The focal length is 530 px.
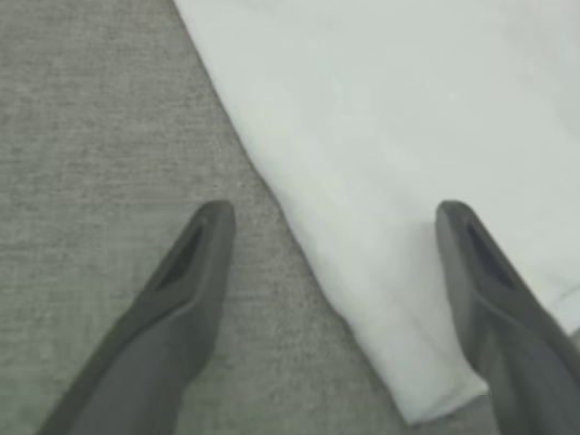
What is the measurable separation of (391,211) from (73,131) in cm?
7.5

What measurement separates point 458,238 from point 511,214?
0.03 meters

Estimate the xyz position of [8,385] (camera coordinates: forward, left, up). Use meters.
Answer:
(0.099, 0.049, -0.029)

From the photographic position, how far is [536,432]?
0.06m

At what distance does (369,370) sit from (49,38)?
11.4 cm

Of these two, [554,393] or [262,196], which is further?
[262,196]

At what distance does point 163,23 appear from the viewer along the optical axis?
0.468 ft

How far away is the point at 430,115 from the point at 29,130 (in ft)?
0.31

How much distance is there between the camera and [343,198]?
0.12 meters

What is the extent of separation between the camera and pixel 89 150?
0.12m

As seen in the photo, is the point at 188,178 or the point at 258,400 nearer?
the point at 258,400

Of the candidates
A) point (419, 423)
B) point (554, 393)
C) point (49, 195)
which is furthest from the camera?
point (49, 195)

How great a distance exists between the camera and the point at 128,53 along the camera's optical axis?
0.14 meters

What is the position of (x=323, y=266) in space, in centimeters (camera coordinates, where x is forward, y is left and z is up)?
(10.7, -0.7, -1.0)

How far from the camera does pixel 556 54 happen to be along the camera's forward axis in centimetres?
13.3

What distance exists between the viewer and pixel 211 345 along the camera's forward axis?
87 millimetres

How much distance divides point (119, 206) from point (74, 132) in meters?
0.02

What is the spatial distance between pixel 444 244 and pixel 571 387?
0.122 feet

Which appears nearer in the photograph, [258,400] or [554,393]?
[554,393]

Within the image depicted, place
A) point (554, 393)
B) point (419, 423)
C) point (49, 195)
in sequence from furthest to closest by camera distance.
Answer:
point (49, 195), point (419, 423), point (554, 393)

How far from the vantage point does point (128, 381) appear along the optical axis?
0.07 metres

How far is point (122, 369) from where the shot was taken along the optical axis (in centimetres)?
7.0

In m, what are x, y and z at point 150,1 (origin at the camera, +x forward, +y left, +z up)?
(0.147, 0.038, 0.060)
